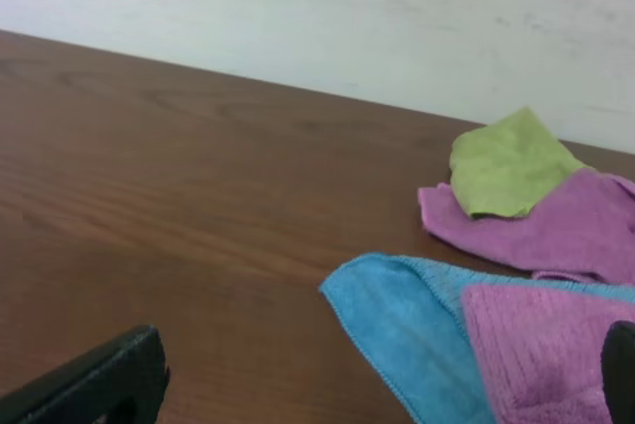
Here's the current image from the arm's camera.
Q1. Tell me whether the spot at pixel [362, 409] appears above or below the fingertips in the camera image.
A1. below

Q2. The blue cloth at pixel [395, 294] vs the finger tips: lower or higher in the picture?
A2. higher

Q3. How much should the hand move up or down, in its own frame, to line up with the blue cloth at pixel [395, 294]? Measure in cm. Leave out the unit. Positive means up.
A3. -12.8

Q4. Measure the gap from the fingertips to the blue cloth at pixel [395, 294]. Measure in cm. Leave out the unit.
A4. 23.2

